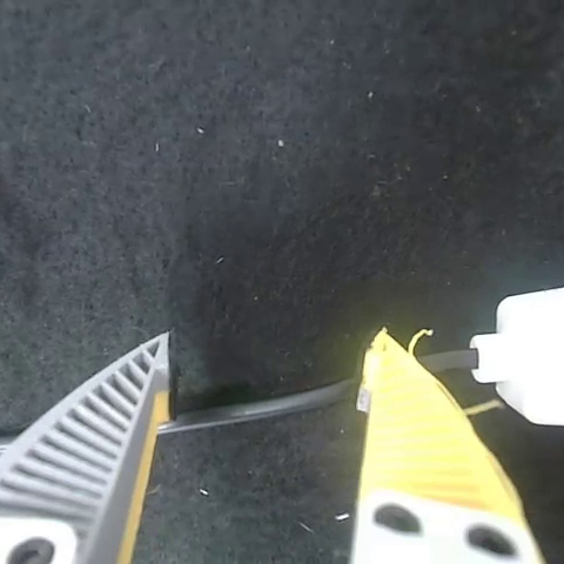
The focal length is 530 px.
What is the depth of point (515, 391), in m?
0.13
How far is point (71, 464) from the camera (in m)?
0.08
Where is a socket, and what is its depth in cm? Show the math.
Pixel: (561, 354)
Edges: (544, 290), (544, 424)
Apparent size = 424 − 290 = 134 px
Real size ≈ 3.1 cm
Distance = focal length × real size / apparent size = 530 × 3.1 / 134 = 12.3 cm
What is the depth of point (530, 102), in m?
0.13
